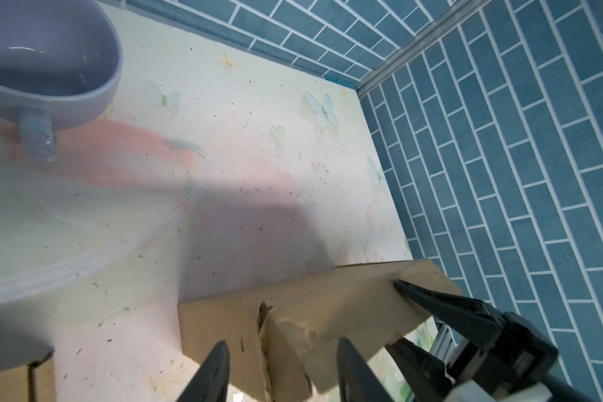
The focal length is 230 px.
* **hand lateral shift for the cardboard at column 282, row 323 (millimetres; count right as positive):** 2
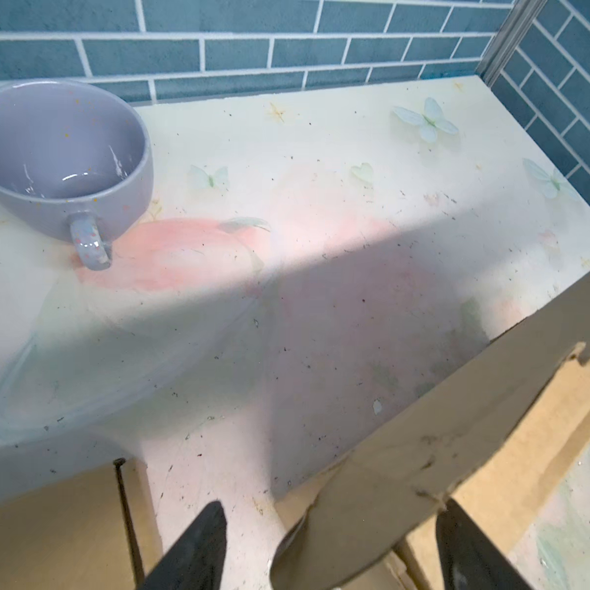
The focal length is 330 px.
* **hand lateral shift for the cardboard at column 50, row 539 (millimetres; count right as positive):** -147
